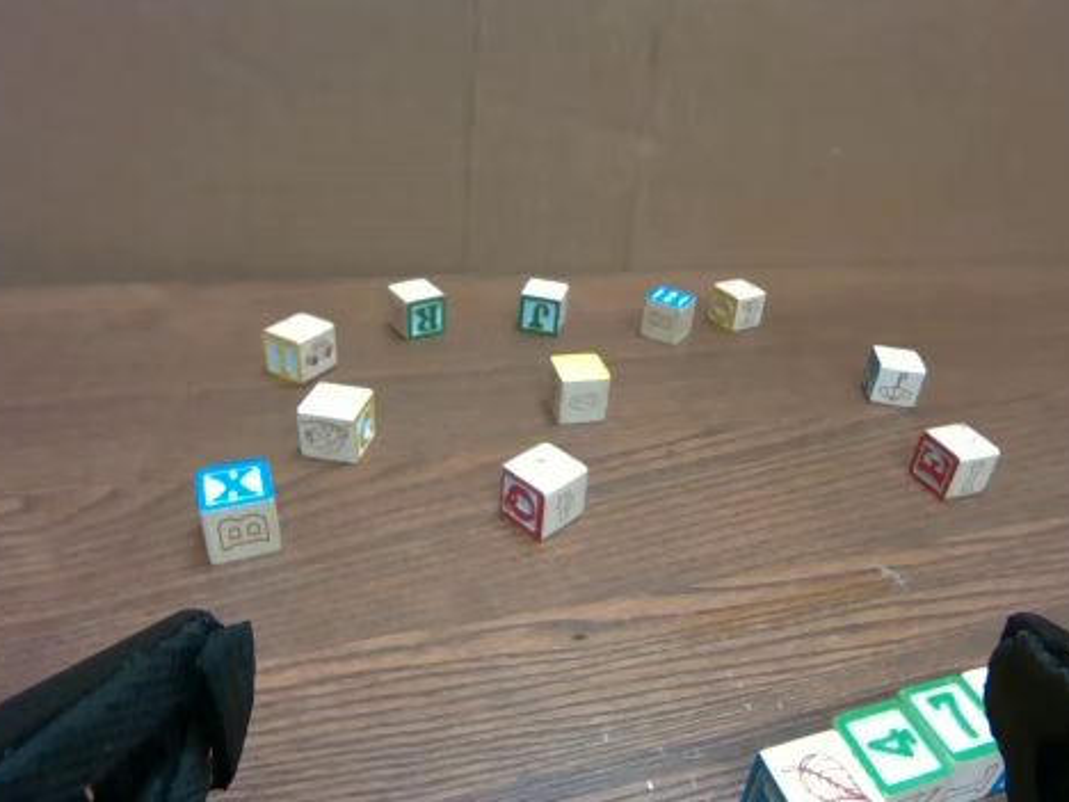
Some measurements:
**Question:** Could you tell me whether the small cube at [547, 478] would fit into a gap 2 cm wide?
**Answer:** No

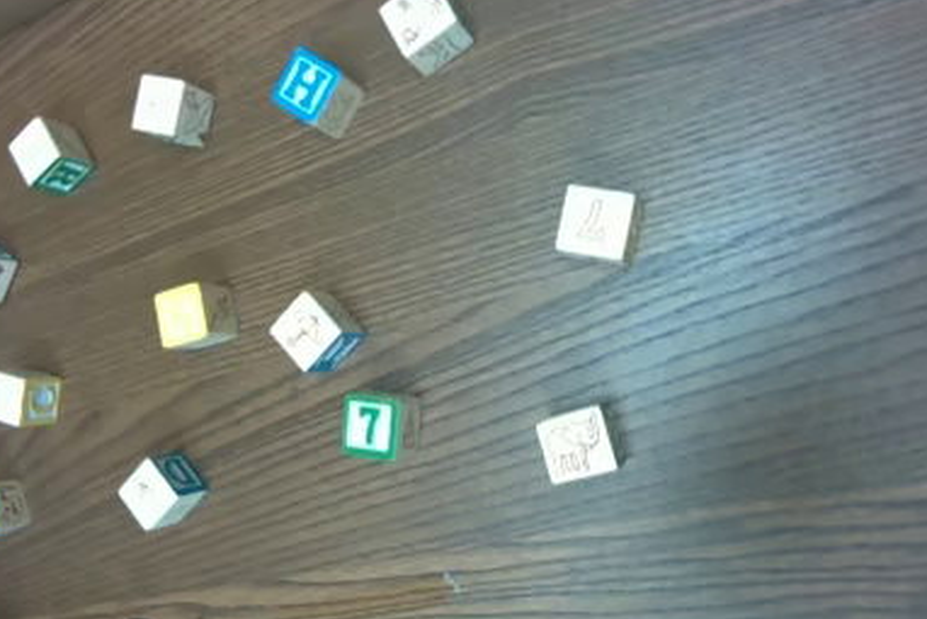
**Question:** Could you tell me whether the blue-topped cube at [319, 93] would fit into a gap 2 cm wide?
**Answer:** No

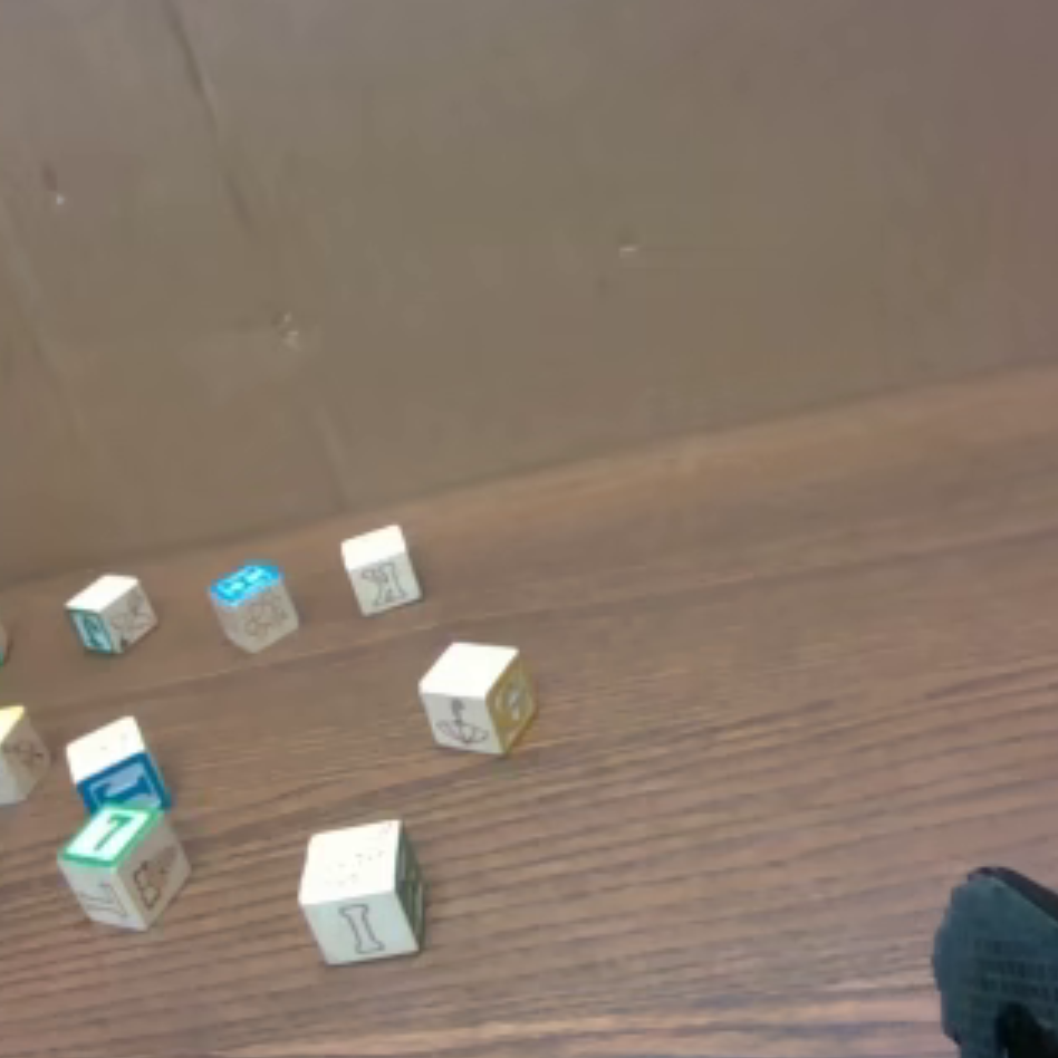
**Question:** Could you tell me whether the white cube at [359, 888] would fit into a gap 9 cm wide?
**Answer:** Yes

